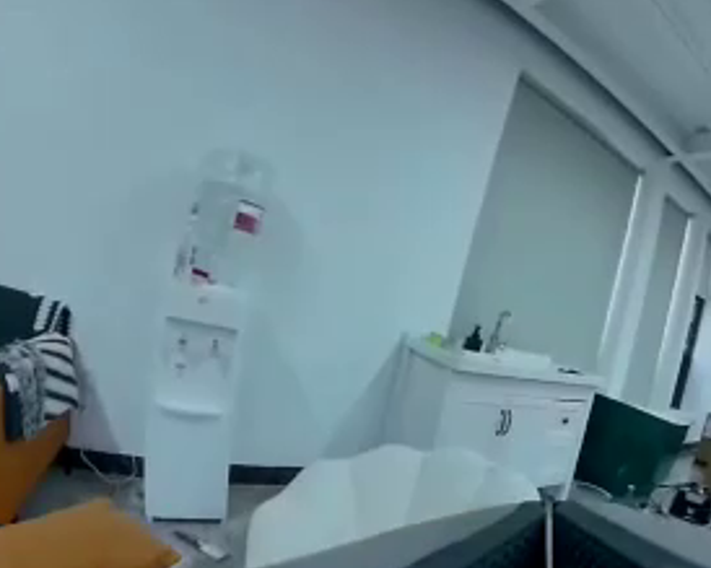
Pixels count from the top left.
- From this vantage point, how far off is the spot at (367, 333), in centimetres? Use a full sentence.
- The distance from the camera to the spot at (367, 333) is 187.8 centimetres.
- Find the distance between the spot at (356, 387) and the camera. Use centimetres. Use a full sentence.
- The depth of the spot at (356, 387) is 187.8 centimetres.
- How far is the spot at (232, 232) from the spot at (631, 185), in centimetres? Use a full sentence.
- The spot at (232, 232) and the spot at (631, 185) are 280.1 centimetres apart.
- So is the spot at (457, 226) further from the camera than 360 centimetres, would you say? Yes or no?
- no
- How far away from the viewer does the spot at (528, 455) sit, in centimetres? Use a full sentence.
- Looking through the camera, the spot at (528, 455) is about 164.4 centimetres away.
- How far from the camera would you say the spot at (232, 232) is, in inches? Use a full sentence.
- The distance from the camera to the spot at (232, 232) is 57.1 inches.
